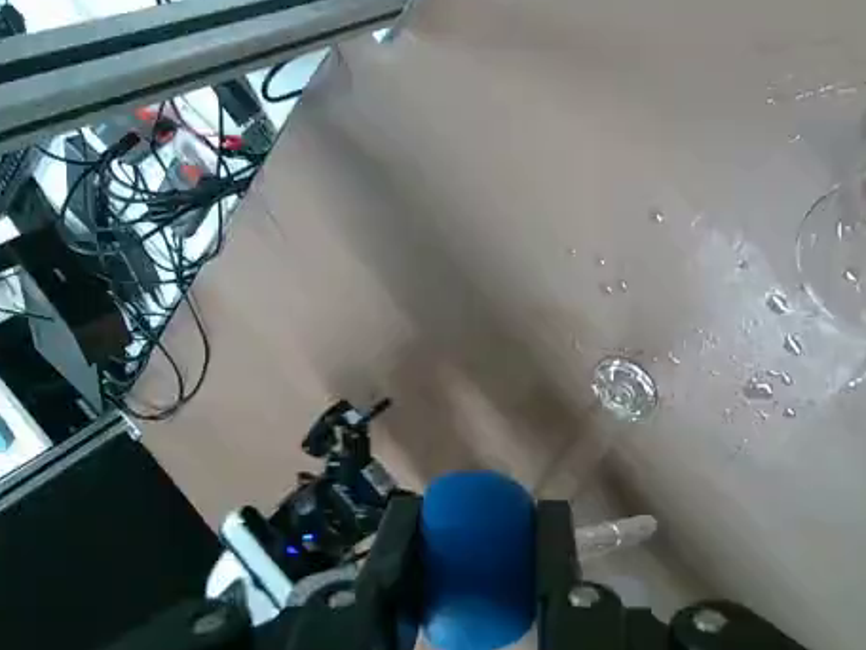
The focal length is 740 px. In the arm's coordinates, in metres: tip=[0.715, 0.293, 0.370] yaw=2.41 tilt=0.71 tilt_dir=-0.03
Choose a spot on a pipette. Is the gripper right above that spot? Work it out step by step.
Pipette: at (479, 557)
Going straight down, the gripper lands at: (864, 88)
Gap right in the picture ≈ 0.012 m, ignoring height (the point only appears left of the landing spot because of the viewpoint)
Gap up in the picture ≈ 0.017 m, ignoring height (the point only appears below the landing spot because of the viewpoint)
Picture right, in the arm's axes = (cos(yaw), sin(yaw)) = (cos(2.41), sin(2.41)) = (-0.744, 0.668)
Picture up, in the arm's axes = (-sin(yaw), cos(yaw)) = (-0.668, -0.744)
Move = gap right * picture right + gap up * picture up = 0.012 * (-0.744, 0.668) + 0.017 * (-0.668, -0.744) = (-0.020, -0.005) m
Target = tip + move = (0.715, 0.293) + (-0.020, -0.005) = (0.695, 0.288) m
Distance to move = sqrt((-0.020)^2 + (-0.005)^2) = 0.021 m
Lined up (within 0.02 m)? 0.021 >= 0.02, so no
